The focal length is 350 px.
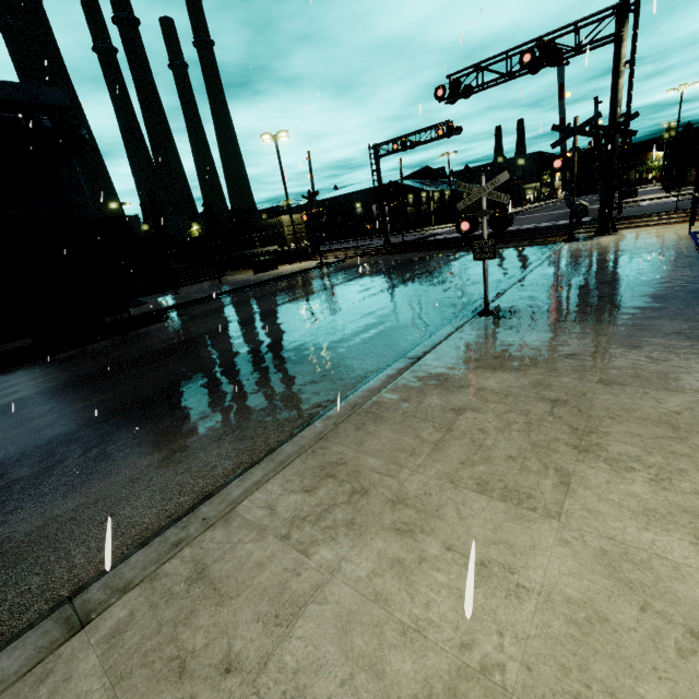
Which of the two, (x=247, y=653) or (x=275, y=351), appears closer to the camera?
(x=247, y=653)

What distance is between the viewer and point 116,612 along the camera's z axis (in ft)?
8.34

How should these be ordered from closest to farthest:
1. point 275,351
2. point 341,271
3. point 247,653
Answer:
point 247,653, point 275,351, point 341,271

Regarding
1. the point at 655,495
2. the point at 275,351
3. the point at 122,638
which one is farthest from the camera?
the point at 275,351

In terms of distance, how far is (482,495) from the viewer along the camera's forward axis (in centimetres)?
301

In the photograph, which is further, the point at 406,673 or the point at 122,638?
the point at 122,638

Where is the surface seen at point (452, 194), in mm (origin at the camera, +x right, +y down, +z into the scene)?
(21742, -32556, 73625)

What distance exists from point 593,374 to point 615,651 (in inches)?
140

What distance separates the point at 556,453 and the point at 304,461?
8.35 ft

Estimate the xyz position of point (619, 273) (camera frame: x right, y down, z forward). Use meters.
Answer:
(7.23, -2.03, 9.35)

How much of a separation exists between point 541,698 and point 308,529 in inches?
71.0

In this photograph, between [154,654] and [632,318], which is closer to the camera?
[154,654]

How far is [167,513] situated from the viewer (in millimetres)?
3816

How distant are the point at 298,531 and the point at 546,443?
253cm

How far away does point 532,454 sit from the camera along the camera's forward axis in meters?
3.38

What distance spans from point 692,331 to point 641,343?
90 centimetres

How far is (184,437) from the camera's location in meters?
5.36

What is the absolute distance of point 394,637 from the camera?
2098mm

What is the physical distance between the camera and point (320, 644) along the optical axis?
2.12 m

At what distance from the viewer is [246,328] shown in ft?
38.1

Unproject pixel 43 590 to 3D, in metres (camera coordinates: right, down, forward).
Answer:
(-2.75, 2.17, 3.14)

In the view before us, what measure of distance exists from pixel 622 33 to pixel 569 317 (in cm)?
1531

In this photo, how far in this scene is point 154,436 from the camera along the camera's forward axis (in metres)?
5.54
